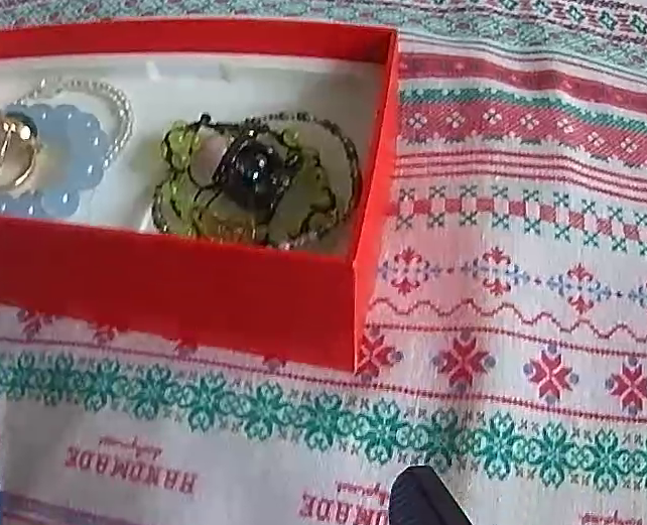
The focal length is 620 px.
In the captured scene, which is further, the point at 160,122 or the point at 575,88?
the point at 575,88

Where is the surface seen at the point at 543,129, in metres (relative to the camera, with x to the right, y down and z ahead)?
(0.085, -0.051, 0.224)

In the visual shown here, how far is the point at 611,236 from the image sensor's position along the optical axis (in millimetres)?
203

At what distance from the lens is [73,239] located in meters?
0.153

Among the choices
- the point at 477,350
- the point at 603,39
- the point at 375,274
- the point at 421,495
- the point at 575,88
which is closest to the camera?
the point at 421,495

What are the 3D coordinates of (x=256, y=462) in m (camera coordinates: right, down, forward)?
(-0.018, 0.056, 0.168)

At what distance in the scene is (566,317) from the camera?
18.8 centimetres

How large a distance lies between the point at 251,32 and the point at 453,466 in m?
0.149

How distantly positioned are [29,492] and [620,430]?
180 mm

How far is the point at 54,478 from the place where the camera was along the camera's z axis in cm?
16.6

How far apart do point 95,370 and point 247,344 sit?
0.165ft

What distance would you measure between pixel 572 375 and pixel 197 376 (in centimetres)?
11.6

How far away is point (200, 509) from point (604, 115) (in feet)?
0.687

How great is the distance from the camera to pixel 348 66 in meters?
0.198

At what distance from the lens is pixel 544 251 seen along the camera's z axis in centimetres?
19.9

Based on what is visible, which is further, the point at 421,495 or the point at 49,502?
the point at 49,502

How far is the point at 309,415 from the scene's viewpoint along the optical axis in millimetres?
175

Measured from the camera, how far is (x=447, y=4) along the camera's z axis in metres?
0.282

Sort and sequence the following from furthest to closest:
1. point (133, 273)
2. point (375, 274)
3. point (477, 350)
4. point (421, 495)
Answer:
point (375, 274) > point (477, 350) > point (133, 273) > point (421, 495)

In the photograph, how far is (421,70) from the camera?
24.4 centimetres

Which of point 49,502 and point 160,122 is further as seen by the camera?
point 160,122

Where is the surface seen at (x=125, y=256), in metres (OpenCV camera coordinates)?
(-0.051, -0.002, 0.155)

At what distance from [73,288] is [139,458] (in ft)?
0.183
